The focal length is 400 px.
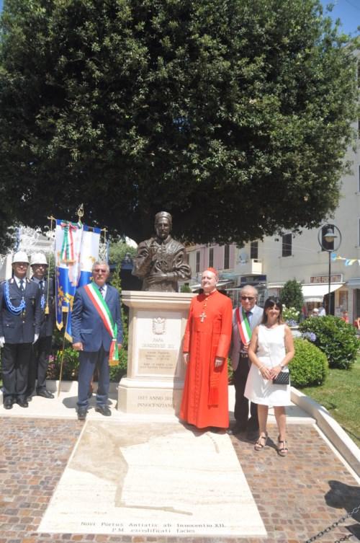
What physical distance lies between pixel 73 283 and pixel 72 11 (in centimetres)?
631

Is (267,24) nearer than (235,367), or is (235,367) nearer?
(235,367)

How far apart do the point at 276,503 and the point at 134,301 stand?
308 cm

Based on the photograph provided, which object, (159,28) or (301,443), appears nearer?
(301,443)

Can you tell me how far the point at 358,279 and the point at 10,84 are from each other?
2209 centimetres

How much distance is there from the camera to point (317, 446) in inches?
191

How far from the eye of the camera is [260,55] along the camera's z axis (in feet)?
34.0

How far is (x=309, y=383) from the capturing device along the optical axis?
8305mm

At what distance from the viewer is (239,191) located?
1187 centimetres

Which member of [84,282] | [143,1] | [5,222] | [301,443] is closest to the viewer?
[301,443]

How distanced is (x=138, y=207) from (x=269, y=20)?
21.2 ft

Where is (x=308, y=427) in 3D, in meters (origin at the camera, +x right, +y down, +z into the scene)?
(1.73, 2.10, 5.41)

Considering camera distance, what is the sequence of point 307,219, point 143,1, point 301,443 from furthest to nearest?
point 307,219
point 143,1
point 301,443

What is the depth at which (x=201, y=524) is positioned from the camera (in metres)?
3.25

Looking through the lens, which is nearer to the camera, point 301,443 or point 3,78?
point 301,443

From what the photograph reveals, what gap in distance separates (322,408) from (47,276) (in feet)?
15.9

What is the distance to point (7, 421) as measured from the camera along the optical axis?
5340mm

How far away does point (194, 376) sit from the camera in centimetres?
513

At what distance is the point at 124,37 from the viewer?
9219 mm

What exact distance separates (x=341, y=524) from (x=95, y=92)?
31.1 feet

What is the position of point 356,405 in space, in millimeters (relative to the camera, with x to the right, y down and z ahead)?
(2998, 2271, 6840)

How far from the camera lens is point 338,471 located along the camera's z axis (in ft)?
14.0

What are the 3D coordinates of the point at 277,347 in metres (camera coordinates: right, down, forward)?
(1.12, 0.87, 4.61)
